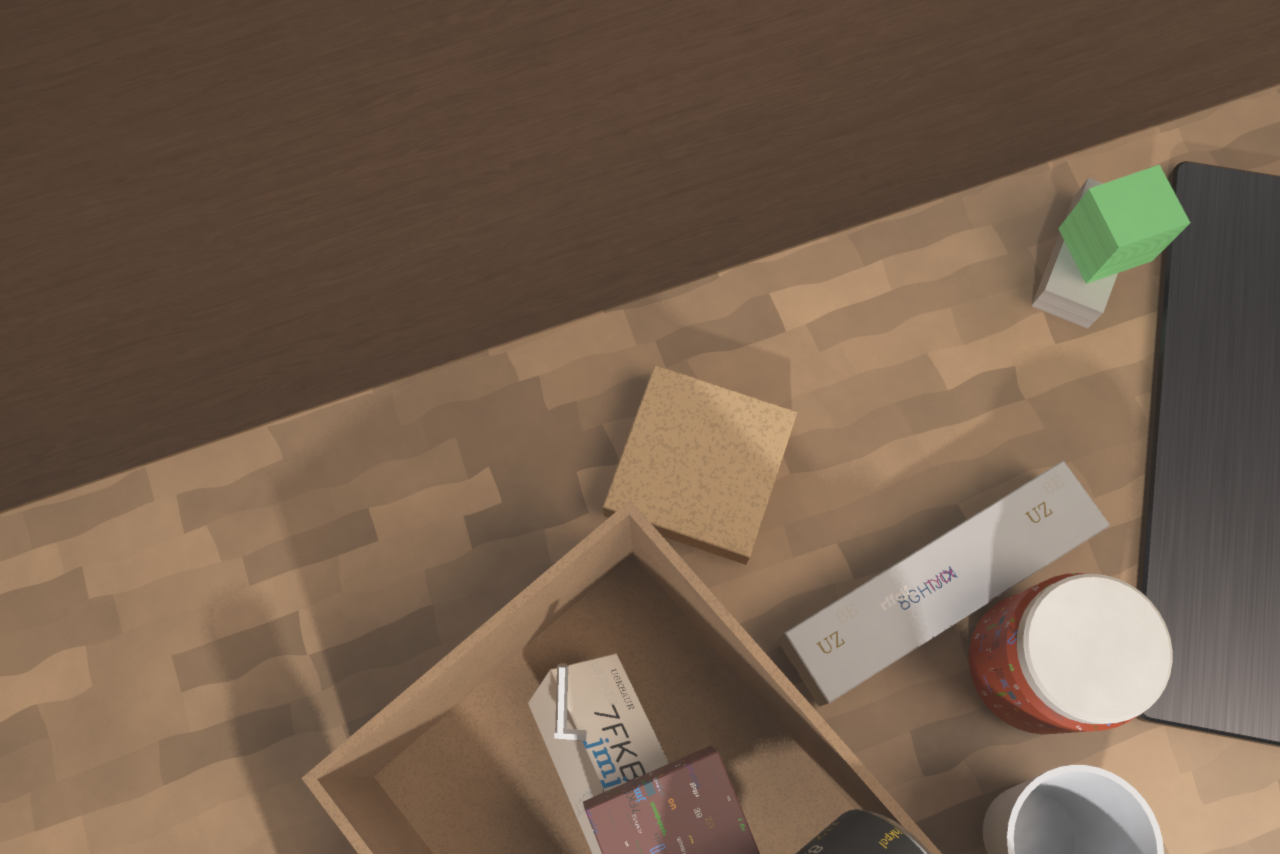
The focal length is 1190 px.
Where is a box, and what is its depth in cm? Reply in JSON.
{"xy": [941, 583], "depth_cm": 65.1}
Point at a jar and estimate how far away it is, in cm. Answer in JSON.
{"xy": [1071, 655], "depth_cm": 58.1}
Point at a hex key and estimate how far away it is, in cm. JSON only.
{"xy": [562, 708], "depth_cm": 59.9}
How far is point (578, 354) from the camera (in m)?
0.732
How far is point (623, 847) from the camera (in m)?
0.555
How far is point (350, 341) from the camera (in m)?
1.719
